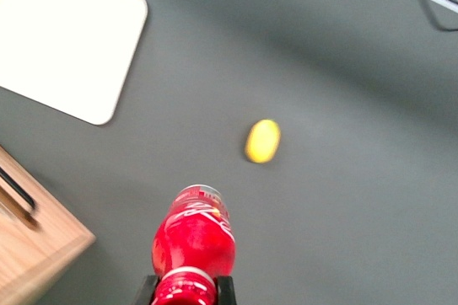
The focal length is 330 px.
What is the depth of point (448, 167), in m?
0.641
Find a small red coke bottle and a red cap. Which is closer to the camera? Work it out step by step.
Small red coke bottle: pixel (194, 240), depth: about 17.1 cm
Red cap: pixel (185, 304), depth: about 12.3 cm
Depths: 12.3 < 17.1
Closer: red cap
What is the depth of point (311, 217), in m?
0.669
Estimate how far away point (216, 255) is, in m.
0.169
